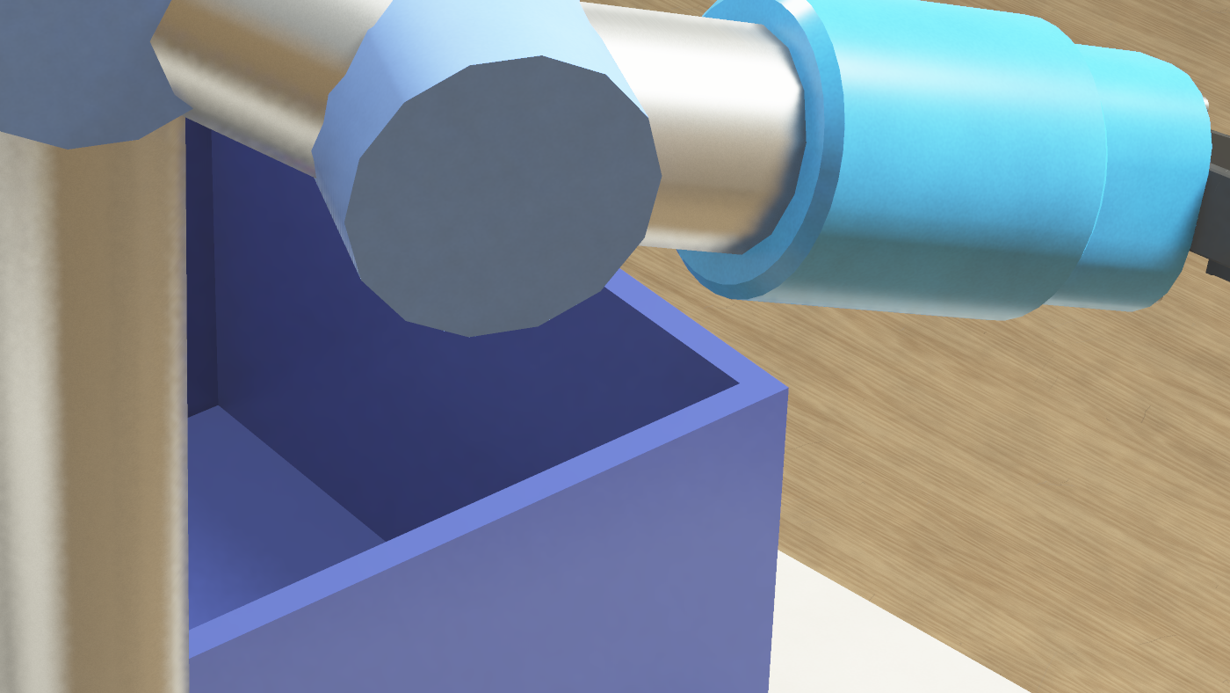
Is the point at (568,669) or the point at (252,233) the nearer one? Answer: The point at (568,669)
Is the point at (470,591) or the point at (421,428) the nearer one? Answer: The point at (470,591)
Is the point at (573,451) or the point at (1016,550) the nearer one? Answer: The point at (573,451)
